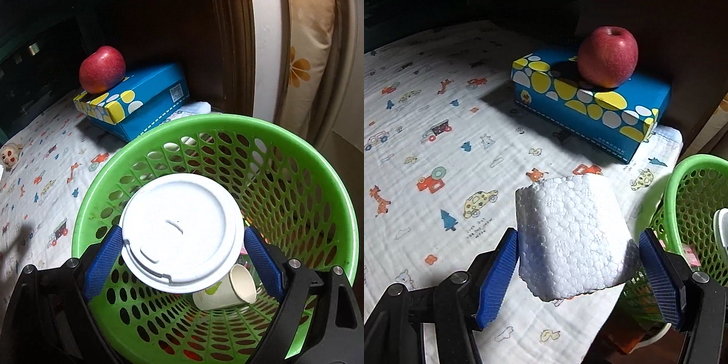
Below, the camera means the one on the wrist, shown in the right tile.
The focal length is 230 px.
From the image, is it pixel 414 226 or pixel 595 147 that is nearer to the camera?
pixel 414 226

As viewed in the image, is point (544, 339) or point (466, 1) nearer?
point (544, 339)

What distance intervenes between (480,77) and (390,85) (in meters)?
0.210

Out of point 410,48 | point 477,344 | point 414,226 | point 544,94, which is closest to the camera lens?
point 477,344

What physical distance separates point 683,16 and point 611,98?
20.1cm

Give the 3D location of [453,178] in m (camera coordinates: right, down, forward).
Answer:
(-0.121, -0.004, 0.288)

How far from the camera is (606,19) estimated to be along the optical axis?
338 mm

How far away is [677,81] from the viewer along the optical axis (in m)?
0.331

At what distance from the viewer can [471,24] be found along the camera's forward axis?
1.904 feet

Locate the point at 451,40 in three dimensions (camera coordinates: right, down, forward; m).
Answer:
(-0.274, -0.381, 0.522)

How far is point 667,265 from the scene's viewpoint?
0.076m

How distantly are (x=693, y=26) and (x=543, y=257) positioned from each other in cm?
38.8

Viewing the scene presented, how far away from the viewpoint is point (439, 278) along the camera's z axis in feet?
0.705

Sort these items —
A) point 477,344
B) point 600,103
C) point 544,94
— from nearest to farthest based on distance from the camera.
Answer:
point 477,344
point 600,103
point 544,94

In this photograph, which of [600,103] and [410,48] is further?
[410,48]

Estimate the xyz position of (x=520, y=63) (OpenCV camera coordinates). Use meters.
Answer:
(-0.042, -0.175, 0.316)

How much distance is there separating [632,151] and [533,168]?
0.138 m

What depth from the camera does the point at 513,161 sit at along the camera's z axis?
314 millimetres

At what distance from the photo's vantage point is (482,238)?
248mm

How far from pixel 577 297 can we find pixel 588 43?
0.294 m

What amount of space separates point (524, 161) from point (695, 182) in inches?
10.74

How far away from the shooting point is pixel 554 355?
17.8cm

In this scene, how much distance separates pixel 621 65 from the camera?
0.253 m
